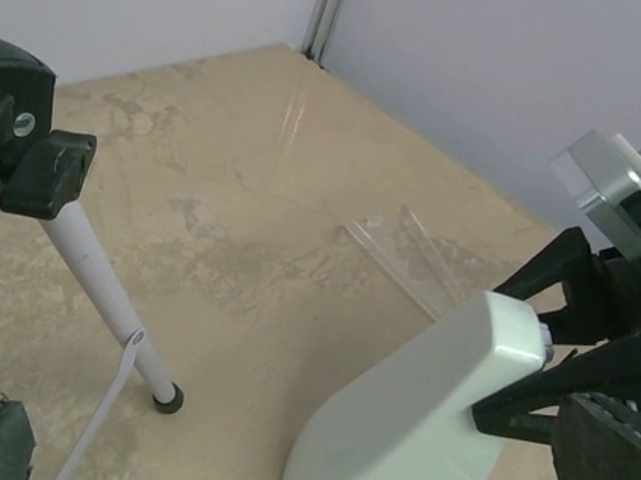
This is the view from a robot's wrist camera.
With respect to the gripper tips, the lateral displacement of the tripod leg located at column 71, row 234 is 6.8 cm left.
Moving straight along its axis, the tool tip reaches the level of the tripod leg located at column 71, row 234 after 9.2 cm.
